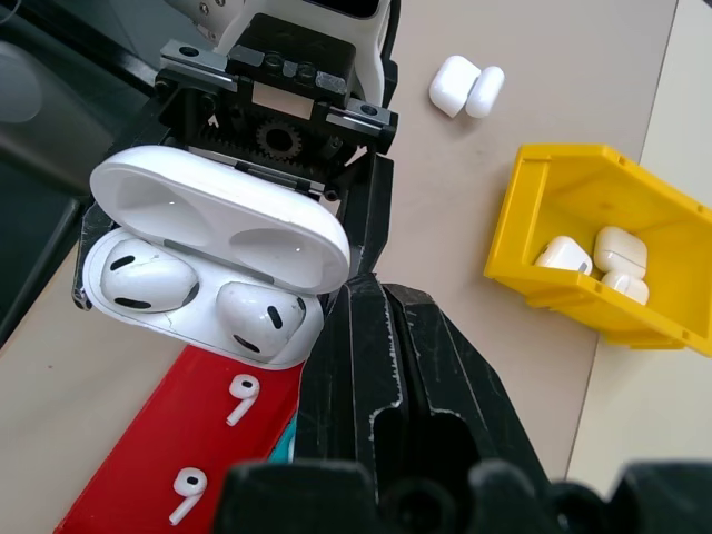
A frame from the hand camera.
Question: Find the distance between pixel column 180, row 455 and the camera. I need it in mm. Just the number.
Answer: 255

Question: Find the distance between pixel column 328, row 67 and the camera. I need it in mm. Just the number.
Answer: 128

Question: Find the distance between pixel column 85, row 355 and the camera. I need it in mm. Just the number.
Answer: 257

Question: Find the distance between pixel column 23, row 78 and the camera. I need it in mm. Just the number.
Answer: 364

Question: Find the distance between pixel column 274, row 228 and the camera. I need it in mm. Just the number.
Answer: 90

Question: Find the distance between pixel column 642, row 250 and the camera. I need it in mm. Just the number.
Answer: 385

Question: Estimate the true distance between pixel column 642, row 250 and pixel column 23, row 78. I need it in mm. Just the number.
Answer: 551

